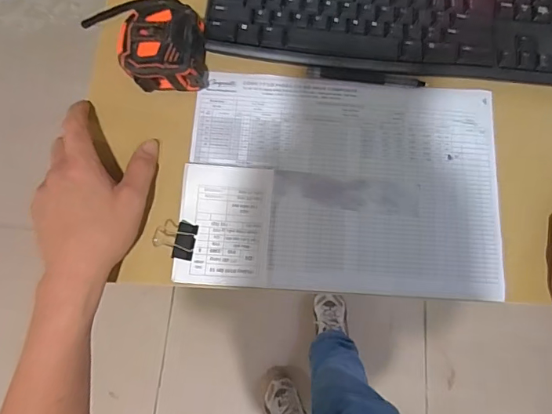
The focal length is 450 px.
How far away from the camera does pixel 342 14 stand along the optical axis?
17.53 inches

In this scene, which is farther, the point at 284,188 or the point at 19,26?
the point at 19,26

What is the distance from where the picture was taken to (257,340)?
1.395m

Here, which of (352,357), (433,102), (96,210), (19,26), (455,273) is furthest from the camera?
(19,26)

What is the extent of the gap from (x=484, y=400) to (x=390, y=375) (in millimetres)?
294

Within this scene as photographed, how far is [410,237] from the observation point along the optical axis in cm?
41.0

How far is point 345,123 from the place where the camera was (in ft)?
1.429

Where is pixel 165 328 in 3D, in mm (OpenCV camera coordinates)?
(-339, 376, 1406)

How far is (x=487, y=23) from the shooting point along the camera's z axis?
0.441 m

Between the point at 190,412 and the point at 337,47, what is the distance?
4.050 ft

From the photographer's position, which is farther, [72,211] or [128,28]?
[128,28]

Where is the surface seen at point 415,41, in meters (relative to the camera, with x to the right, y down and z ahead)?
(0.137, -0.162, 0.437)

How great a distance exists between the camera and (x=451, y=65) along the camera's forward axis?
0.434 meters

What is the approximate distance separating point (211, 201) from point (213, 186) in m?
0.014

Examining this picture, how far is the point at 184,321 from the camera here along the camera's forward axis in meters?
1.416

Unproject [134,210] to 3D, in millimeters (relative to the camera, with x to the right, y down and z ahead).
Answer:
(-117, 3, 380)

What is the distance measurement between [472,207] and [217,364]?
45.38 inches

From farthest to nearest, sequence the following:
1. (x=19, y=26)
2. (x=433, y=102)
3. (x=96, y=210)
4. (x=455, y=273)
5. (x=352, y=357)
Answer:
(x=19, y=26) > (x=352, y=357) > (x=433, y=102) > (x=455, y=273) > (x=96, y=210)

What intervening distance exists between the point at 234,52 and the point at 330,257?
220mm

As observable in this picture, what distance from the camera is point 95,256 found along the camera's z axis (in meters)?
0.354

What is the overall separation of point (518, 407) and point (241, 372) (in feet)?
2.677

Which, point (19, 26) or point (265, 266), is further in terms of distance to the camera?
point (19, 26)

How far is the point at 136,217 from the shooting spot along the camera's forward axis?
0.383 metres
